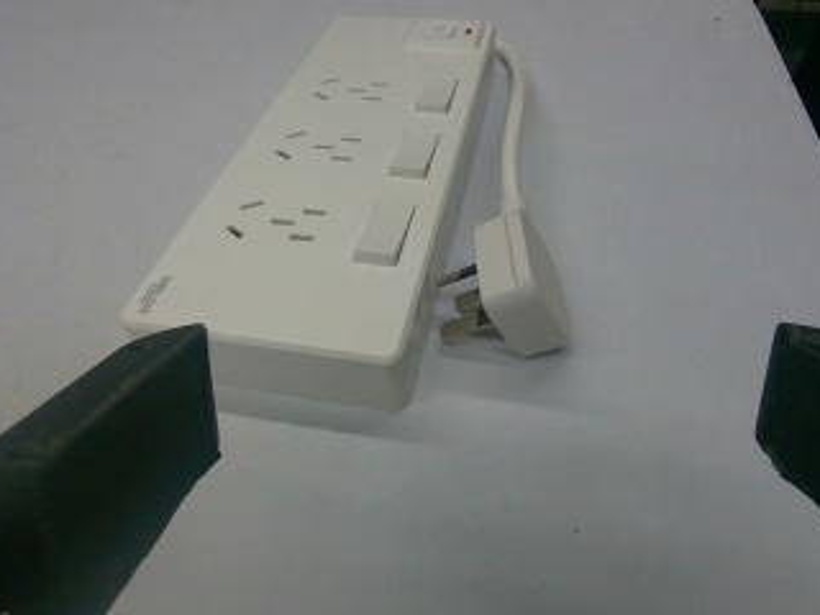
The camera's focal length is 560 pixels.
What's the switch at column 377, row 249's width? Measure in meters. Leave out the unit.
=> 0.014
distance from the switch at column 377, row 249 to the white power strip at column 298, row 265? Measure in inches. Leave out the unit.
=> 1.0
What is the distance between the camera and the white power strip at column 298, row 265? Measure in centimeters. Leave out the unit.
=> 17.4
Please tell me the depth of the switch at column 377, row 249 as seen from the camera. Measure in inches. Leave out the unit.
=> 6.8
